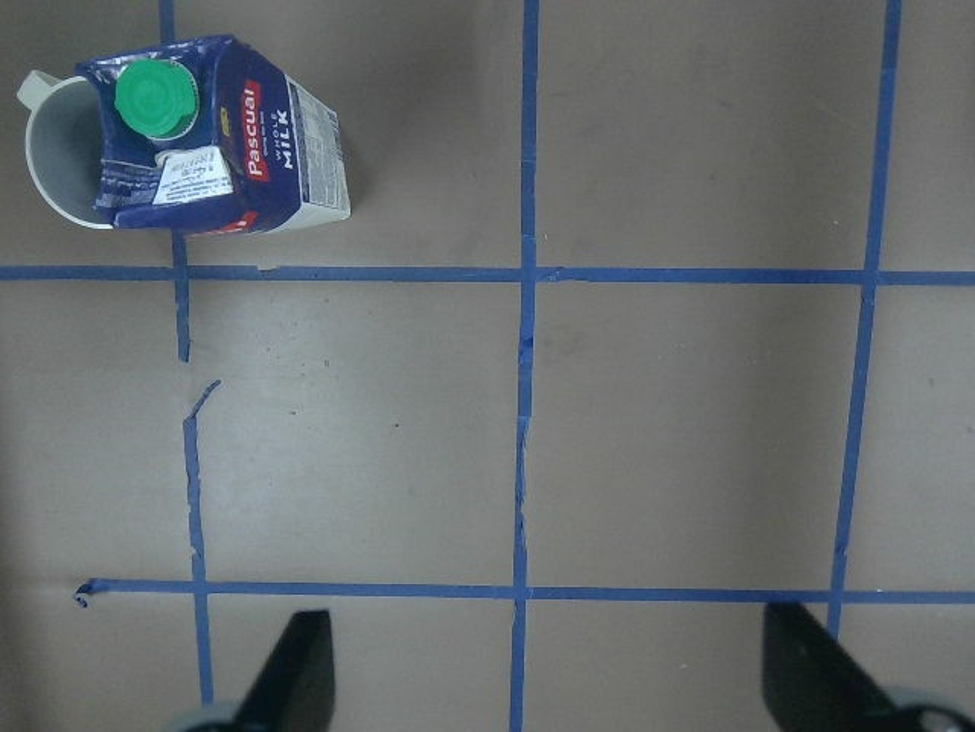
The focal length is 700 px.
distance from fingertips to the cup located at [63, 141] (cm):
41
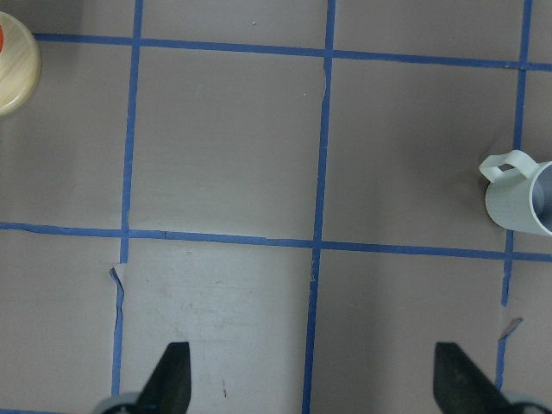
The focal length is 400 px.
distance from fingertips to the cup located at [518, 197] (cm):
37
